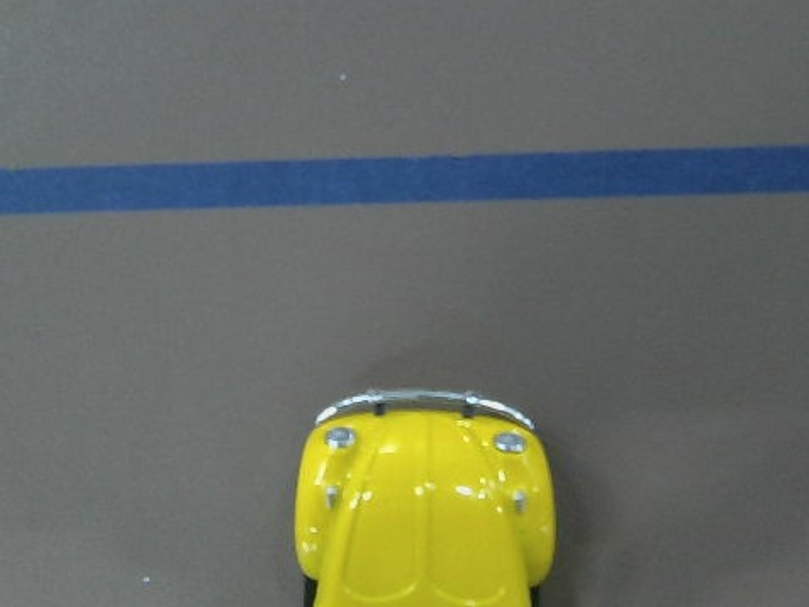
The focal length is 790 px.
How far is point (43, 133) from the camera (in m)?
0.17
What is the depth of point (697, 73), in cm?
16.9
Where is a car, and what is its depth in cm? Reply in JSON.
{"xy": [423, 517], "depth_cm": 13.8}
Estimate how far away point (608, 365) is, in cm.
16.5
